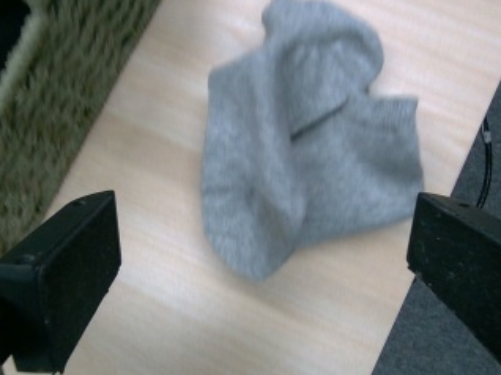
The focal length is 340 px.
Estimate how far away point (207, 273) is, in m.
0.183
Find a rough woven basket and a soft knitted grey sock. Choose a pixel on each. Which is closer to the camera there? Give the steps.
Rough woven basket: at (18, 145), depth ≈ 13.9 cm
Soft knitted grey sock: at (309, 163), depth ≈ 17.4 cm
Depths: 13.9 < 17.4
Closer to the camera: rough woven basket
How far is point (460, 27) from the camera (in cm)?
18.1
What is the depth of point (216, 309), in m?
0.182
